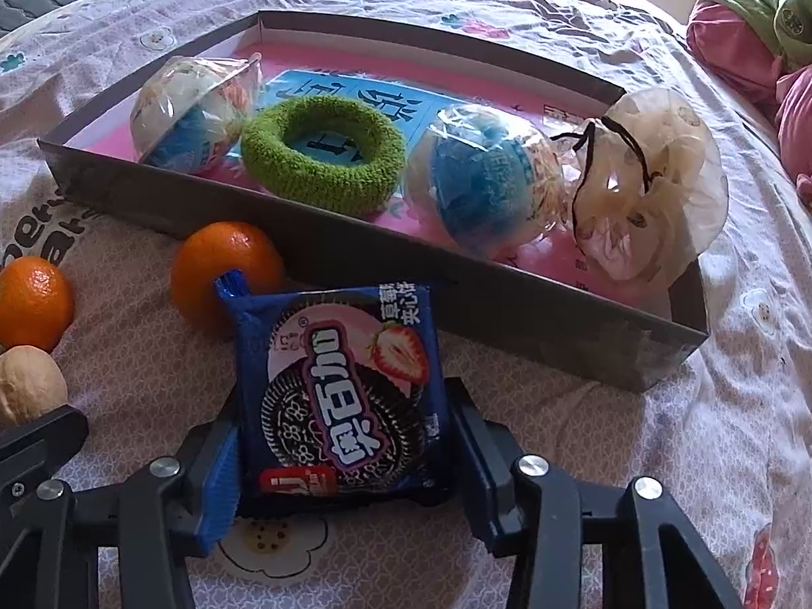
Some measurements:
> Would a 80 mm slot accommodate the blue cookie packet @ 341,397 widthwise?
(a) Yes
(b) No
(a)
> Which of the blue cookie packet @ 341,397 and the orange @ 220,248 is the camera farther from?
(a) the orange
(b) the blue cookie packet
(a)
> dist the blue cookie packet @ 341,397 to the orange @ 220,248?
(a) 57 mm
(b) 14 mm
(c) 28 mm
(d) 7 mm
(a)
